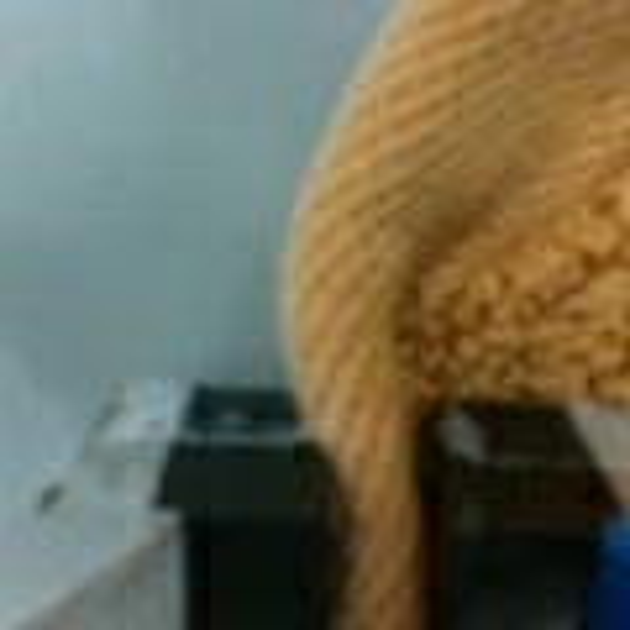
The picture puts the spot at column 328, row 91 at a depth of 0.054 meters.
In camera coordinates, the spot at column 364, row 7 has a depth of 0.052 meters.
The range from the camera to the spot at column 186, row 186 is 0.056 meters.
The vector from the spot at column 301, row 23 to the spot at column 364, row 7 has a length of 0.004 meters.
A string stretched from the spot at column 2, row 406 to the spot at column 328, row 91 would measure 0.034 meters.
